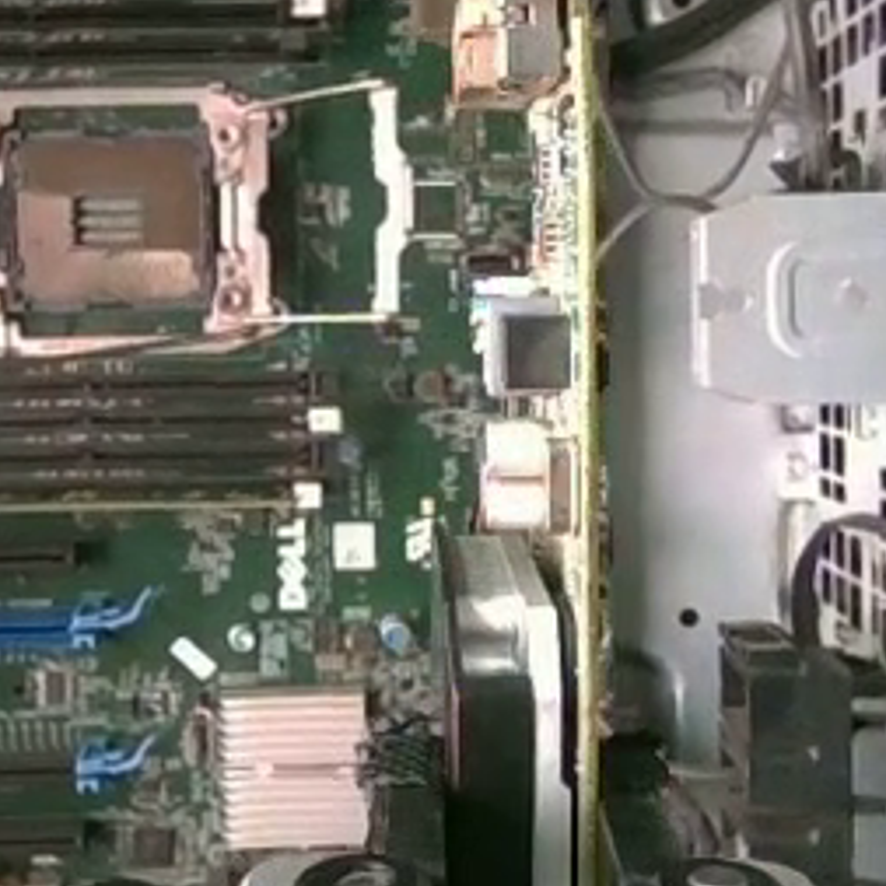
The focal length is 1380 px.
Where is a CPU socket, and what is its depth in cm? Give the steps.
Location: (106, 204)
Edge pixels: (99, 88), (103, 348)
Apparent size = sqrt((103 - 99)^2 + (348 - 88)^2) = 260 px
Actual size ≈ 7.4 cm
Distance = focal length * actual size / apparent size = 1380 * 7.4 / 260 = 39.3 cm
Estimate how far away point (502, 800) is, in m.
0.13
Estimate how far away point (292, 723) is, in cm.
39.5
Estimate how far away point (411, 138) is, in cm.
39.8
